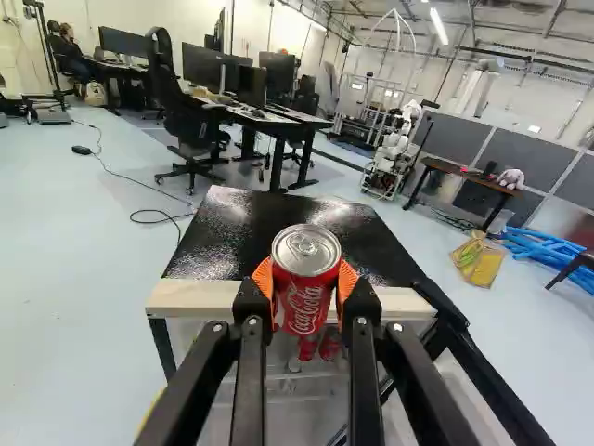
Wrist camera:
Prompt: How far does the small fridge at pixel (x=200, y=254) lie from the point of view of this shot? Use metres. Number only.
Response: 0.369

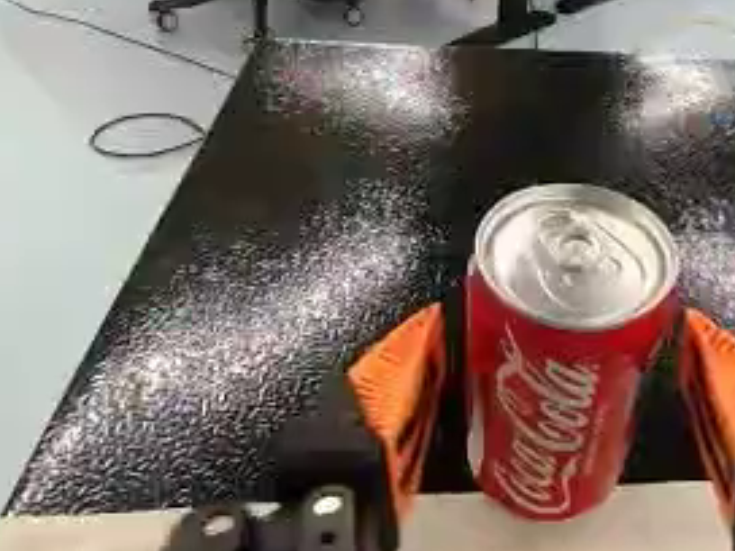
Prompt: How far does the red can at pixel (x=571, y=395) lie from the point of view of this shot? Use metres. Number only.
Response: 0.163

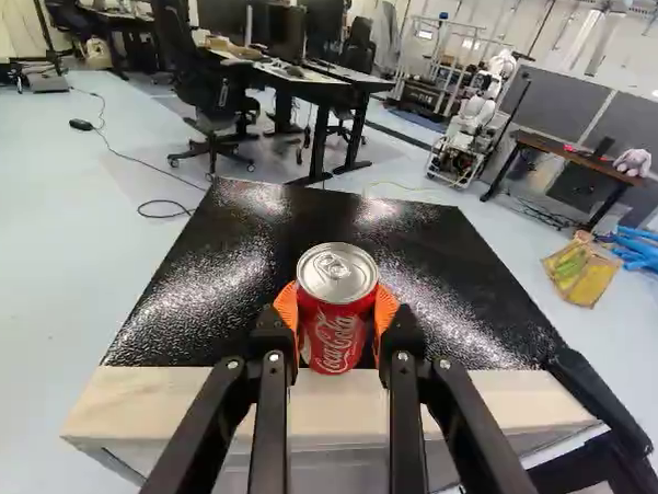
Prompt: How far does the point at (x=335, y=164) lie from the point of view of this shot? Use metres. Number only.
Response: 2.650

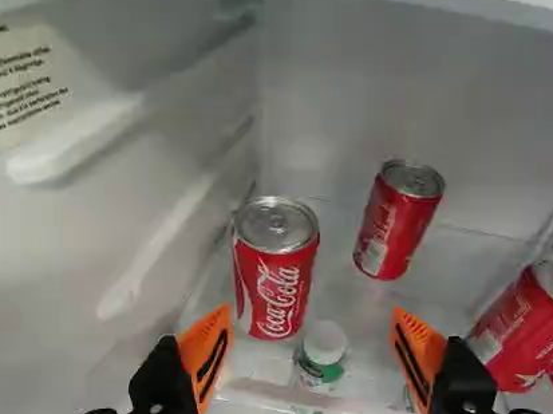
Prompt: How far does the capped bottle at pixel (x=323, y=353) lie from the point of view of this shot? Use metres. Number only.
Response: 0.276

